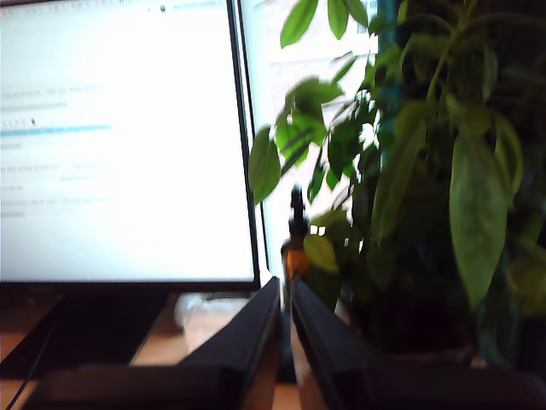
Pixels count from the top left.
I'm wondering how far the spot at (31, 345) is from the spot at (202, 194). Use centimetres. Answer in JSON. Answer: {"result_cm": 37.2}
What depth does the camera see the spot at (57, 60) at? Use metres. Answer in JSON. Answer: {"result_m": 0.403}
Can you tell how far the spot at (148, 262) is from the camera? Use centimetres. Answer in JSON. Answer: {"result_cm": 46.1}
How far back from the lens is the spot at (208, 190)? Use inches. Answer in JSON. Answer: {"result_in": 16.7}
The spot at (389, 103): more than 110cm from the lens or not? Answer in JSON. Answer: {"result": false}
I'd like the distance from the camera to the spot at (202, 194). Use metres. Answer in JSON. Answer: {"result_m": 0.427}
